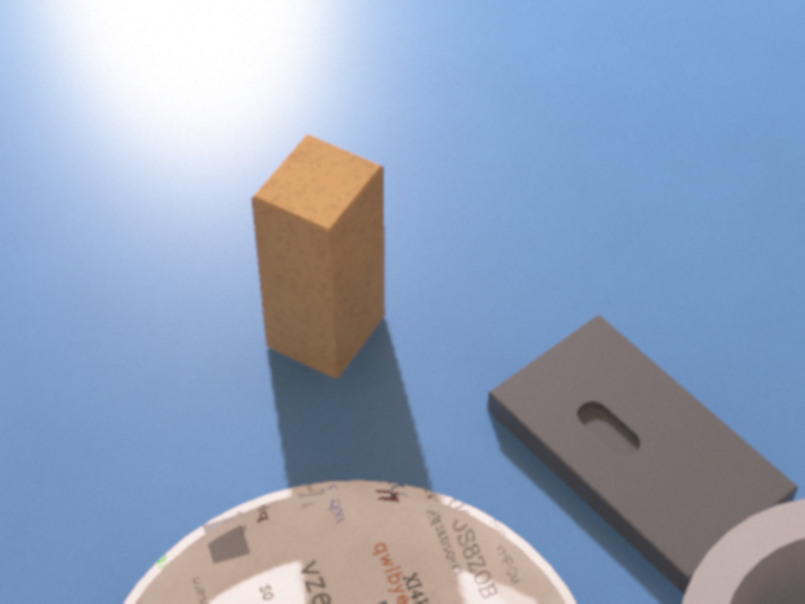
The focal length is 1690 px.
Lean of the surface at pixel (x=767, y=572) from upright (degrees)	0
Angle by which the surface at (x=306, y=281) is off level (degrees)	90
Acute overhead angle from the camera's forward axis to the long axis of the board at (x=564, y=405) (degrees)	40
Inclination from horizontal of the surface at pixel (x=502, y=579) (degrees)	21
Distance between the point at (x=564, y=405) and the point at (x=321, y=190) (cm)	11
